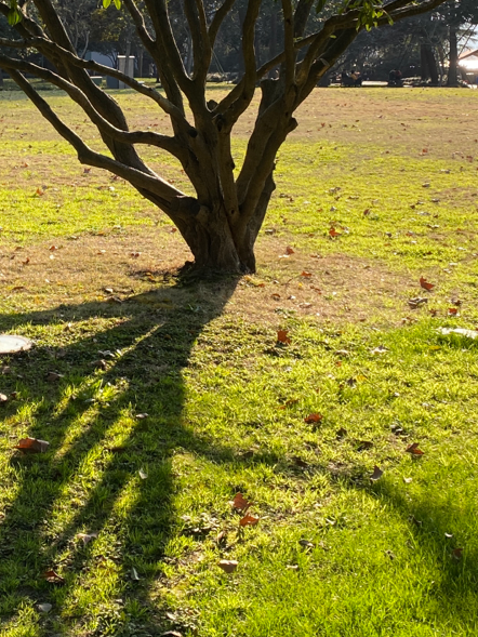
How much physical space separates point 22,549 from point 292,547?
112 cm

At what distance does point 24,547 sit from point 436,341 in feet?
12.1

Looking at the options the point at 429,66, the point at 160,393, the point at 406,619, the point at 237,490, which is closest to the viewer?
the point at 406,619

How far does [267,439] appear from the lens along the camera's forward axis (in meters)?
5.24

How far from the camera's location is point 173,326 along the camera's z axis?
23.1ft

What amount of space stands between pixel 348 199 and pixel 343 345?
6.23m

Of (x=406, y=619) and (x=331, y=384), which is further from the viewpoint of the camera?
(x=331, y=384)

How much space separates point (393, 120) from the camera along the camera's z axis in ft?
85.7

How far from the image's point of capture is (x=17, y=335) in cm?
662

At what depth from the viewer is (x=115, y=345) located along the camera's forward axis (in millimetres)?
6605

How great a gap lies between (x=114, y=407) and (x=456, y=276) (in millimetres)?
4186

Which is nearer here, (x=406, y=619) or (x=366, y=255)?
(x=406, y=619)

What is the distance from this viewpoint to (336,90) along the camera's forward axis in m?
42.8

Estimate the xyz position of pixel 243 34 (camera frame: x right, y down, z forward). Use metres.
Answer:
(0.05, -2.18, 7.09)

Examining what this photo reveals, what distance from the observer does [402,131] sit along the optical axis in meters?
23.0

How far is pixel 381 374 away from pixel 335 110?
24.3m

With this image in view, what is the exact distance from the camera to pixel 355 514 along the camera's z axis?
4514 millimetres

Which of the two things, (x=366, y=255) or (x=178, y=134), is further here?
(x=366, y=255)

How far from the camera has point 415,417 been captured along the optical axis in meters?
5.61

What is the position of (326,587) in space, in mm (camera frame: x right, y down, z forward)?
(320, 1003, 3894)

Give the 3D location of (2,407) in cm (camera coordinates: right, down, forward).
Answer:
(-136, 50, 552)

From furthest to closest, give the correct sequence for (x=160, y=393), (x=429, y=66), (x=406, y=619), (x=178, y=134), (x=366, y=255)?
1. (x=429, y=66)
2. (x=366, y=255)
3. (x=178, y=134)
4. (x=160, y=393)
5. (x=406, y=619)

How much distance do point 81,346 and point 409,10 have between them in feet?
11.7
